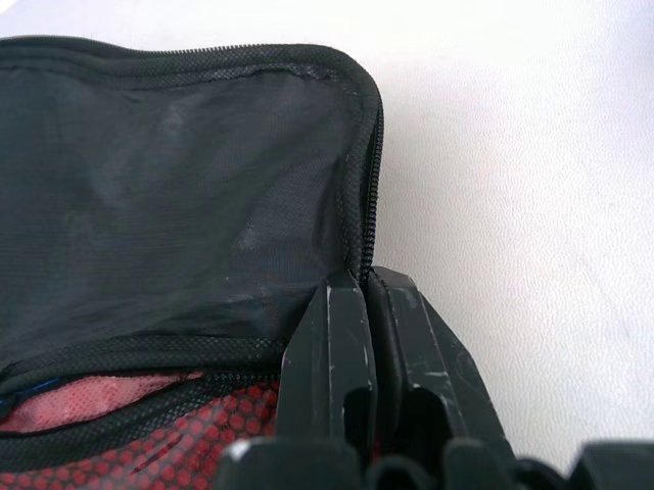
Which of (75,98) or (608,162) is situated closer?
(608,162)

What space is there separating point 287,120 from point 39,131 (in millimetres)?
112

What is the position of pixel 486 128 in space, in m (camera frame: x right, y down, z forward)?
(0.054, -0.040, 0.133)

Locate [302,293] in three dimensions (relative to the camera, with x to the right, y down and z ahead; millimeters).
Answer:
(-5, 11, 96)

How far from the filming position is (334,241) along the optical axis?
104mm

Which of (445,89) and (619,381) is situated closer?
(619,381)

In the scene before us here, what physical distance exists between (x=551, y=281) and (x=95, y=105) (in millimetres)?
179

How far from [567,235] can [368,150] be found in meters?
0.061

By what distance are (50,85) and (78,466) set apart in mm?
161

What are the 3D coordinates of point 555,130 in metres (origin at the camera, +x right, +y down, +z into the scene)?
(0.074, -0.038, 0.127)

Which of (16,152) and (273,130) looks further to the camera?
(16,152)

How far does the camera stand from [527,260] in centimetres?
11.2

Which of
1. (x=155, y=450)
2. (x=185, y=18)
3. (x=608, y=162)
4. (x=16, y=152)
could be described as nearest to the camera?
(x=155, y=450)

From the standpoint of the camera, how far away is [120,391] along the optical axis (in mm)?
92

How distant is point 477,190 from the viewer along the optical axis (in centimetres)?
12.4

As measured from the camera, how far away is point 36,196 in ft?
0.496

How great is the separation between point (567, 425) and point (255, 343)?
0.075 m

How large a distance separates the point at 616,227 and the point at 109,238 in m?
0.154

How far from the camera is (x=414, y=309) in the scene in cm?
7.4

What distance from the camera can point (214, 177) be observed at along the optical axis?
13.2cm

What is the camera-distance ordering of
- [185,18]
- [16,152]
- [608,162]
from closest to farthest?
[608,162] → [16,152] → [185,18]

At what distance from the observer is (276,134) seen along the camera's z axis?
130 mm

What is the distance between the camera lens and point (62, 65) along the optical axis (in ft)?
0.579
